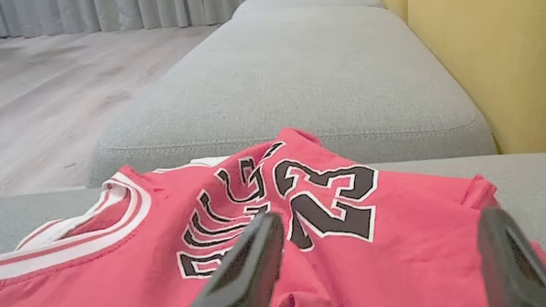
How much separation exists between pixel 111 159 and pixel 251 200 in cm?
35.1

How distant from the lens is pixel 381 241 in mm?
270

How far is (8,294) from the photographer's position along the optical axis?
0.961 ft

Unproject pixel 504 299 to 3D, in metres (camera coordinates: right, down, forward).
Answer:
(0.040, 0.025, 0.077)

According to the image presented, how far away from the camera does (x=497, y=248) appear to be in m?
0.09

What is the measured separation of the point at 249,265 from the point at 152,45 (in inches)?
126.85

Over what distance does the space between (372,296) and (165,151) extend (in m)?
0.47

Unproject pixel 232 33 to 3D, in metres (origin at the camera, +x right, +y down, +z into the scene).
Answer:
(-0.086, -0.273, 1.173)

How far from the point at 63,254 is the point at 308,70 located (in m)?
0.54

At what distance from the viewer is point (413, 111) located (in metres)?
0.64

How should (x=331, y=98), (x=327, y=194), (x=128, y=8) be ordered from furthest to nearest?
(x=128, y=8)
(x=331, y=98)
(x=327, y=194)

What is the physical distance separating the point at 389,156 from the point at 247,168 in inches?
10.78

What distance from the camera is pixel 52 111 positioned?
2.06 m

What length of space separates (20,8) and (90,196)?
3.87m

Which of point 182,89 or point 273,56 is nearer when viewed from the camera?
point 182,89

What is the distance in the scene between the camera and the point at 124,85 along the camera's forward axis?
2.32m

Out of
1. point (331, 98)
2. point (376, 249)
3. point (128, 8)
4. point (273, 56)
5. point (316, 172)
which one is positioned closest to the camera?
point (376, 249)

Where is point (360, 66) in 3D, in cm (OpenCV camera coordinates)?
(14.3, -14.3, 79.3)

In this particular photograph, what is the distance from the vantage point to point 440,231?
268 millimetres

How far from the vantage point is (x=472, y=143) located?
24.38 inches

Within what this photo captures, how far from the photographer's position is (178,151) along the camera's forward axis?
0.65 metres

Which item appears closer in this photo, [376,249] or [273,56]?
[376,249]

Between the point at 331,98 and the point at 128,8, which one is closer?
the point at 331,98
